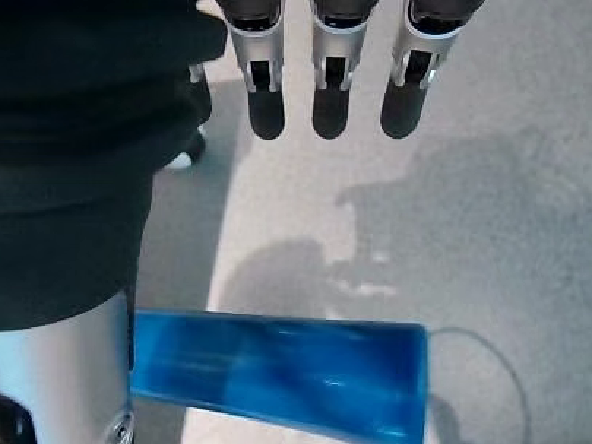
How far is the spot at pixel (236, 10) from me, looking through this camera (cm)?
13.2
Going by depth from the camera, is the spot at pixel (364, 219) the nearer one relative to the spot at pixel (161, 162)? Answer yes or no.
No.
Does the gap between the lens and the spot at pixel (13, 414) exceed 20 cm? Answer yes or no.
No.
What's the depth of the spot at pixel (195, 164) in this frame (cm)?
61.6
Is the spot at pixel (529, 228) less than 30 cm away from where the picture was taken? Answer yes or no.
No.
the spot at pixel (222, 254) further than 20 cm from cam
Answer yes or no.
Yes.
